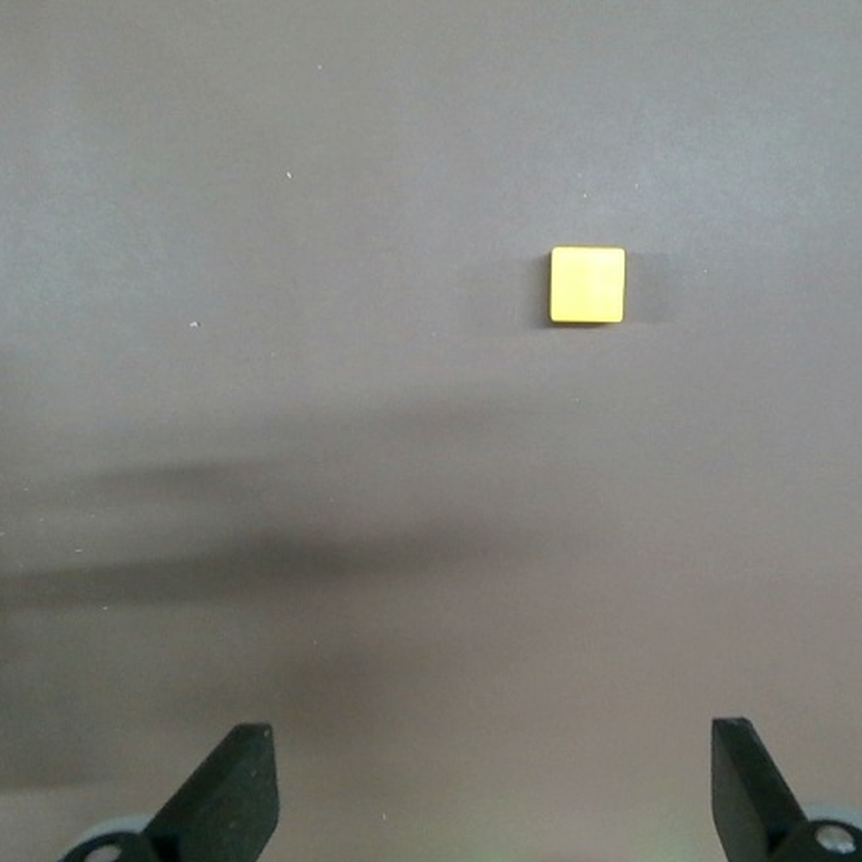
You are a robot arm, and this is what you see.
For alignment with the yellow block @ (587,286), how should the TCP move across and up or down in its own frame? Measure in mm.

45 millimeters to the right, 140 millimeters up.

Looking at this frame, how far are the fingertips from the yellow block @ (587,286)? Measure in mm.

397 millimeters.

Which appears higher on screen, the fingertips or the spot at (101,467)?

The spot at (101,467).

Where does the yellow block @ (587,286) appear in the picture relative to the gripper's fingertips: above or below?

Above.

